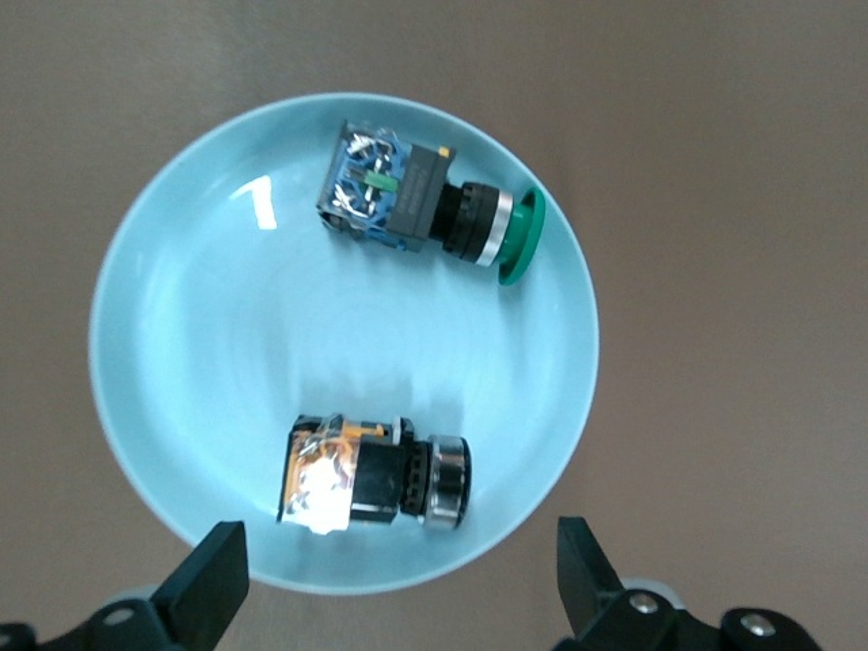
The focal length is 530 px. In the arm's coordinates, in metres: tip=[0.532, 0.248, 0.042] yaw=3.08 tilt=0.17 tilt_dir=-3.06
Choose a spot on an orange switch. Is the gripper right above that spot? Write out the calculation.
Orange switch: pixel (377, 472)
Where the gripper would land: (399, 503)
Offset right in the picture ≈ -0.008 m
Offset up in the picture ≈ 0.012 m
Picture right, in the arm's axes = (cos(yaw), sin(yaw)) = (cos(3.08), sin(3.08)) = (-0.998, 0.062)
Picture up, in the arm's axes = (-sin(yaw), cos(yaw)) = (-0.062, -0.998)
Move = offset right × picture right + offset up × picture up = -0.008 × (-0.998, 0.062) + 0.012 × (-0.062, -0.998) = (0.007, -0.012) m
Goal = tip + move = (0.532, 0.248) + (0.007, -0.012) = (0.539, 0.236) m
Distance to move = √(0.007² + (-0.012)²) = 0.014 m
Lined up (within 0.02 m)? 0.014 < 0.02, so yes
